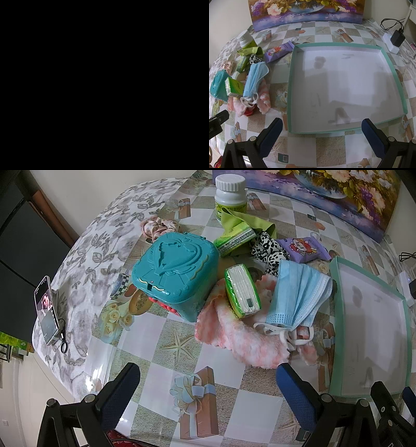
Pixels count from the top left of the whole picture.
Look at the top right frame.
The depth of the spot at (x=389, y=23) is 36.8 centimetres.
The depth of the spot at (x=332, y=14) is 36.3 centimetres.
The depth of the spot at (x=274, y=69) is 26.5 centimetres.
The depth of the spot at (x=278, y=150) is 16.0 centimetres.
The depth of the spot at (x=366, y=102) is 19.5 centimetres.
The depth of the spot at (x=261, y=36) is 37.8 centimetres.
